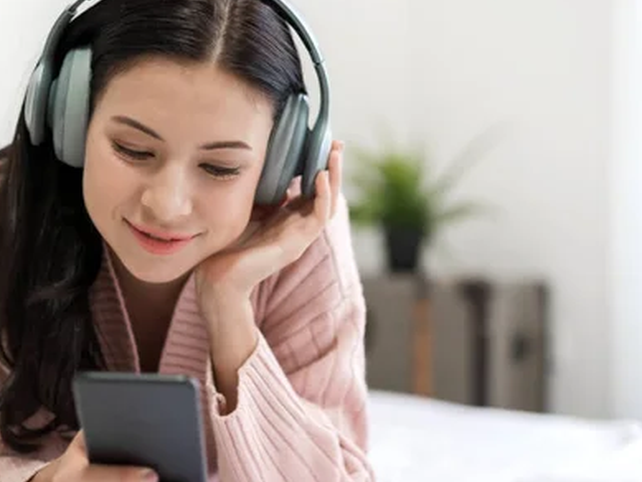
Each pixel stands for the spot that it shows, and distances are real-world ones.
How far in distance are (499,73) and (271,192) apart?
6.17 ft

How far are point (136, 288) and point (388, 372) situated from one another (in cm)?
142

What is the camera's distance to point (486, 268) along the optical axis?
2675 millimetres

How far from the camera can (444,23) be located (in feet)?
9.07

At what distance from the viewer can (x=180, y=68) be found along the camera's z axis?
31.3 inches

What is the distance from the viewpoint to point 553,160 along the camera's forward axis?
2529mm

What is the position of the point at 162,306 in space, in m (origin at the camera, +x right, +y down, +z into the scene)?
(-0.15, 0.06, 1.03)

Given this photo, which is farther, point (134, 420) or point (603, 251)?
point (603, 251)

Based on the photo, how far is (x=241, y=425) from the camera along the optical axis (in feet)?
2.79

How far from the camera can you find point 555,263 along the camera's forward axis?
8.28 feet

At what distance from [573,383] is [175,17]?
1.85 meters

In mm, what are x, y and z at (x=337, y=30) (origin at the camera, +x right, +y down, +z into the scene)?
(38, -487, 2497)

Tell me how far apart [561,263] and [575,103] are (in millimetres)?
371

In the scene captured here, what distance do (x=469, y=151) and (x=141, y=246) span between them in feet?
6.42

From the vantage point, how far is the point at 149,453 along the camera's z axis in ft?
2.30

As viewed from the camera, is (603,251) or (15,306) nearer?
(15,306)

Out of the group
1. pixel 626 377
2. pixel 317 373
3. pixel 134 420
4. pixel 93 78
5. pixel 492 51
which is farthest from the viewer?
pixel 492 51

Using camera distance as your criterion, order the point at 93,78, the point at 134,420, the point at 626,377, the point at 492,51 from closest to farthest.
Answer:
1. the point at 134,420
2. the point at 93,78
3. the point at 626,377
4. the point at 492,51

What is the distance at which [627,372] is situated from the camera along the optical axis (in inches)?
85.8

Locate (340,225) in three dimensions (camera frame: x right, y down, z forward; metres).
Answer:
(0.02, -0.02, 1.06)

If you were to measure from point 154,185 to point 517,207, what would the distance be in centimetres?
191

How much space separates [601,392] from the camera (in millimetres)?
2389

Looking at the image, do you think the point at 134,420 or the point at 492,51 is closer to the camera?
the point at 134,420
